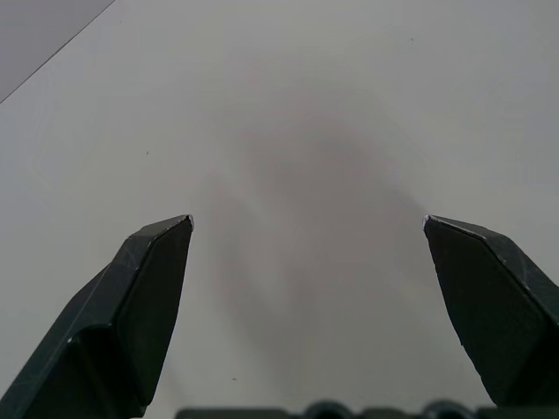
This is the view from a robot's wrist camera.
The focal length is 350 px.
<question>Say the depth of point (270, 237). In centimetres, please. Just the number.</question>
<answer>15.1</answer>
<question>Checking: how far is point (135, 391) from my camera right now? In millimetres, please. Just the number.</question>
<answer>66</answer>
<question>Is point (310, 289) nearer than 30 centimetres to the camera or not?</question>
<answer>Yes.</answer>
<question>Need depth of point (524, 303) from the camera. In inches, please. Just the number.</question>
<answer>2.5</answer>
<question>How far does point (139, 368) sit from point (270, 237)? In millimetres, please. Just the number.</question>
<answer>90</answer>
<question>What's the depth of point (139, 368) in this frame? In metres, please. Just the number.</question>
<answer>0.065</answer>
